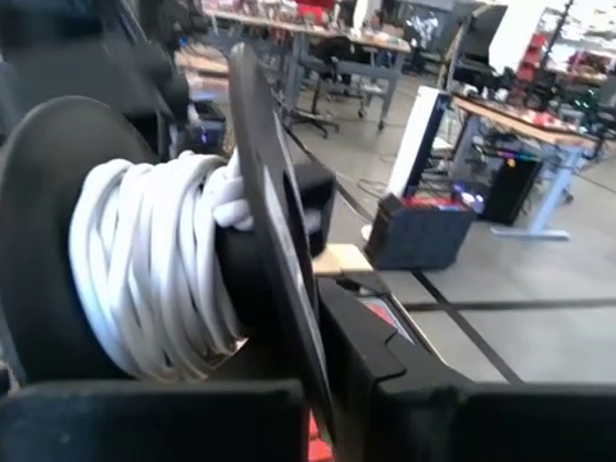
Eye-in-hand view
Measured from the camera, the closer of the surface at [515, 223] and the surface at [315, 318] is the surface at [315, 318].
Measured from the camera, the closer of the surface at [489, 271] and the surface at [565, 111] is the surface at [489, 271].
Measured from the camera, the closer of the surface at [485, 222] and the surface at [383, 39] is the surface at [485, 222].
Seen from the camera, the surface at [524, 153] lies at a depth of 3.1 m.
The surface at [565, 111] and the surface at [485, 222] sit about 1.0 m from each other.
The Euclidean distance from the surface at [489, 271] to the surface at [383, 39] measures 3.1 m.
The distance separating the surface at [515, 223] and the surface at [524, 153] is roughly 0.5 m.
